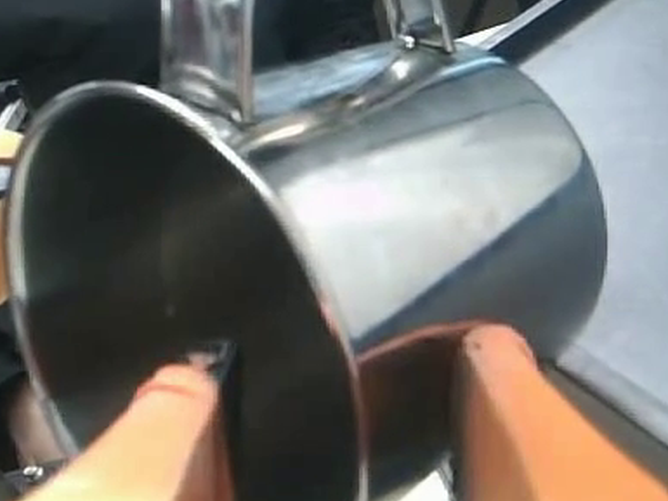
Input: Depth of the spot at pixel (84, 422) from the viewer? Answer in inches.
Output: Roughly 5.7 inches
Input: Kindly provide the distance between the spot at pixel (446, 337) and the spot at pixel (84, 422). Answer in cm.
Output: Roughly 6.6 centimetres
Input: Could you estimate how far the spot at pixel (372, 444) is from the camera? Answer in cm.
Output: Roughly 10.8 centimetres
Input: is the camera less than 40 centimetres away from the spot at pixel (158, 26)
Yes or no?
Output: No
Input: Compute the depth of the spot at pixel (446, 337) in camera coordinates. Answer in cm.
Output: Roughly 11.2 centimetres
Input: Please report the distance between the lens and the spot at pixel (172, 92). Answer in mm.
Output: Roughly 115 millimetres
